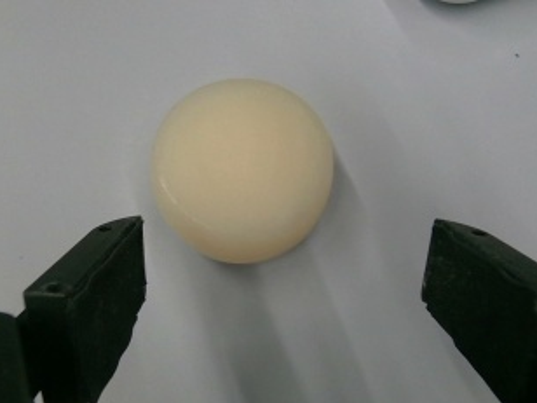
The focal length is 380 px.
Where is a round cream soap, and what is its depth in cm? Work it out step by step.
Position in the image: (243, 159)
Opposite edges: (152, 170), (332, 170)
Size in the image = 332 − 152 = 180 px
Real size ≈ 6.4 cm
Depth = focal length × real size / size in the image = 380 × 6.4 / 180 = 13.5 cm
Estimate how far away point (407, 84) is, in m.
0.17
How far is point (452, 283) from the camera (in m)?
0.08
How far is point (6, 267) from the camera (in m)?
0.16
